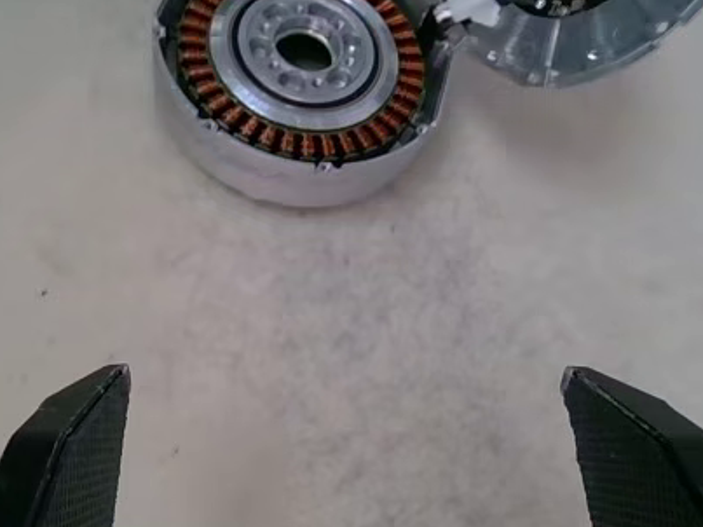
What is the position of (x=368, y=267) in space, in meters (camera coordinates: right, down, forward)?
(0.005, 0.002, 0.209)

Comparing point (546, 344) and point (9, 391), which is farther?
point (546, 344)

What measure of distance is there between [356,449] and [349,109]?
9.6 cm

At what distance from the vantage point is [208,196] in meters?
0.205

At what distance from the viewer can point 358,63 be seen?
206 mm

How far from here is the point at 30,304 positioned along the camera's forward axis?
0.173 metres

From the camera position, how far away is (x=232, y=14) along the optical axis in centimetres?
20.1

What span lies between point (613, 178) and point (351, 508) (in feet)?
0.476

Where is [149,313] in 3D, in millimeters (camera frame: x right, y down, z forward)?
(-56, 14, 183)

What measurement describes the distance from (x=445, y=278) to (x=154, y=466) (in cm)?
10.2

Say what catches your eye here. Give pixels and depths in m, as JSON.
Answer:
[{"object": "motor housing", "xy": [304, 56], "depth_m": 0.210}]

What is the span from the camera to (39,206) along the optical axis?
0.611ft

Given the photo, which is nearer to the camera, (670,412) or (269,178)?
(670,412)

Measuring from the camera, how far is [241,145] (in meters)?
0.185

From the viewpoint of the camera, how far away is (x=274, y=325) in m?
0.192

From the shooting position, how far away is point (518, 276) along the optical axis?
218 millimetres

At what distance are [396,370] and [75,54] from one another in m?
0.138

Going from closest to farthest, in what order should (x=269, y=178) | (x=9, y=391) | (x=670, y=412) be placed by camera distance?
(x=670, y=412)
(x=9, y=391)
(x=269, y=178)
